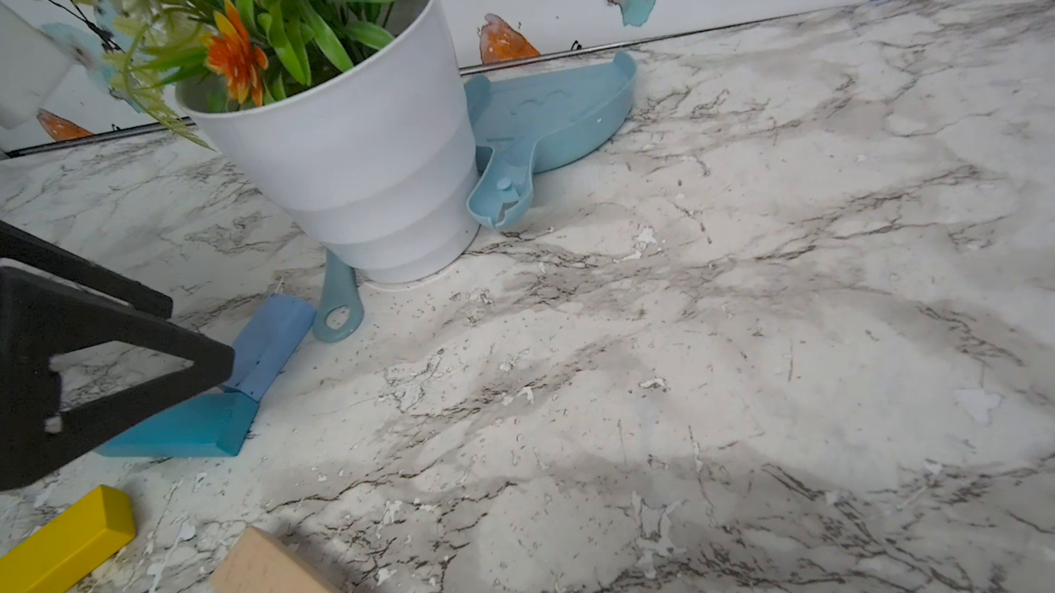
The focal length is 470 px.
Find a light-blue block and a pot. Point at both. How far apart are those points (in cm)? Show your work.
Light-blue block: at (275, 330), depth ≈ 26.8 cm
Pot: at (359, 153), depth ≈ 20.7 cm
Difference across the image ≈ 10.1 cm
Depth difference = 26.8 − 20.7 = 6.1 cm
Total distance = √(difference across the image² + depth difference²) = √(10.1² + 6.1²) = 11.8 cm
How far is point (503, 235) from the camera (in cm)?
29.5
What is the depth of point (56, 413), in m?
0.149
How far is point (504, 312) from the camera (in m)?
0.261
